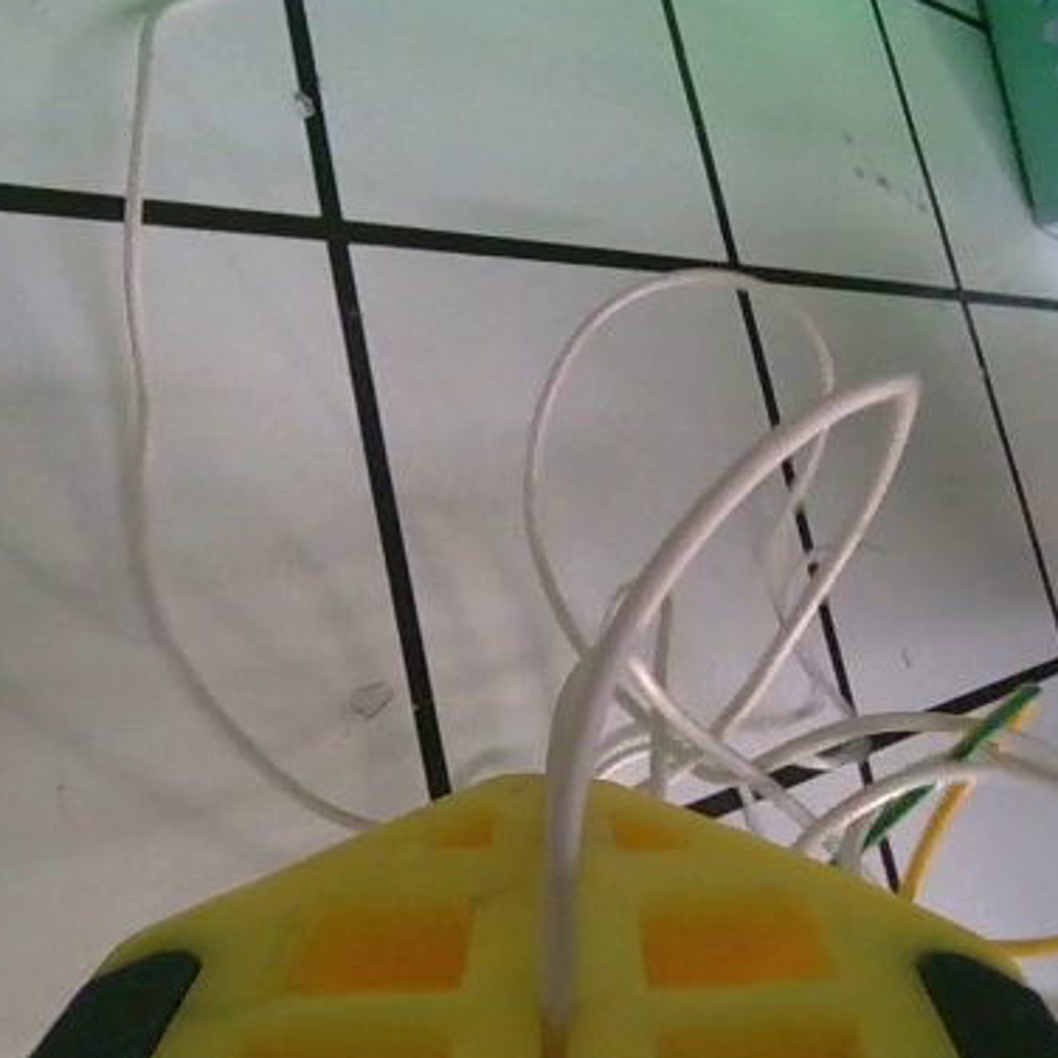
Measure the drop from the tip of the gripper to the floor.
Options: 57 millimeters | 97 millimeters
57 millimeters
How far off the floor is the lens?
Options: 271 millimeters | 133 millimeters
133 millimeters
